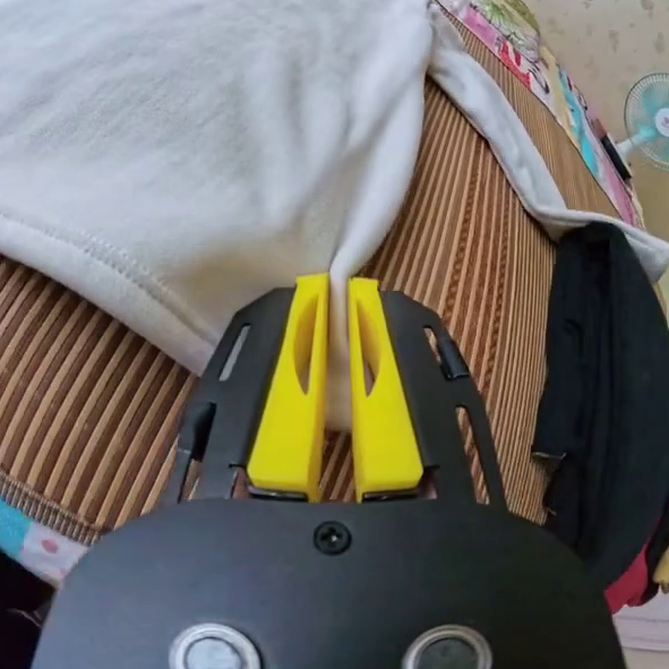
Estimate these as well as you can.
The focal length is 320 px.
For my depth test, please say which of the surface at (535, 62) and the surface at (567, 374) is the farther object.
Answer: The surface at (535, 62).
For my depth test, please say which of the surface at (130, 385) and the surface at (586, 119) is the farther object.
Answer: The surface at (586, 119).
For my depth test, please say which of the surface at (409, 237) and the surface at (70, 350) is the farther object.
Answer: The surface at (409, 237).
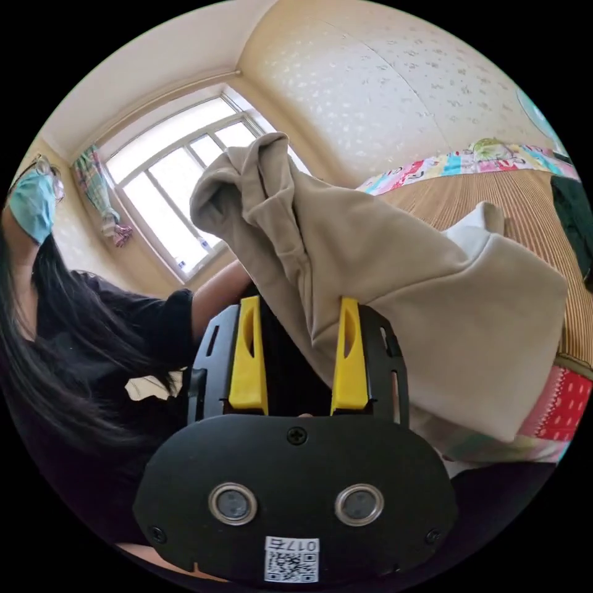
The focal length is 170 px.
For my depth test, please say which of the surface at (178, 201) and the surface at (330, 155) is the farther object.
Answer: The surface at (330, 155).
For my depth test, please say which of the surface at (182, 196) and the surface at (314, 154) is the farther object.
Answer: The surface at (314, 154).
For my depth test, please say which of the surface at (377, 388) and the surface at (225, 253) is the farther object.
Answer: The surface at (225, 253).
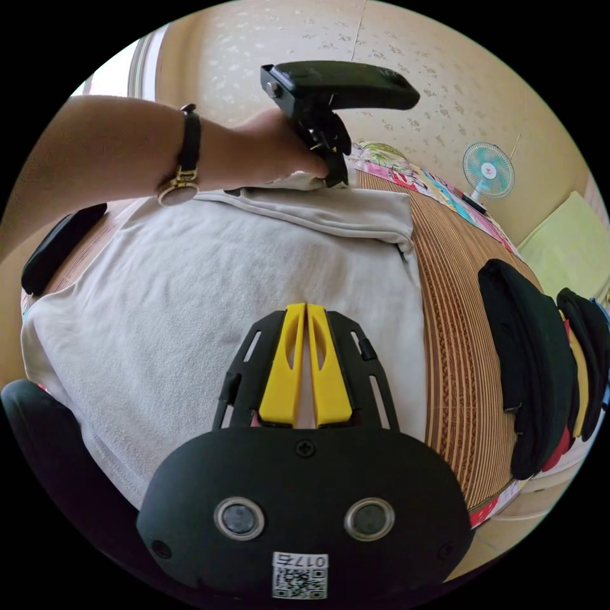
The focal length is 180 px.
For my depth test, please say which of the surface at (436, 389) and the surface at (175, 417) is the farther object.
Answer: The surface at (436, 389).
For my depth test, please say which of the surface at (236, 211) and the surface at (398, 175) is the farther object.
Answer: The surface at (398, 175).
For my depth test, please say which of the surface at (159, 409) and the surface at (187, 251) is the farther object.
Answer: The surface at (187, 251).
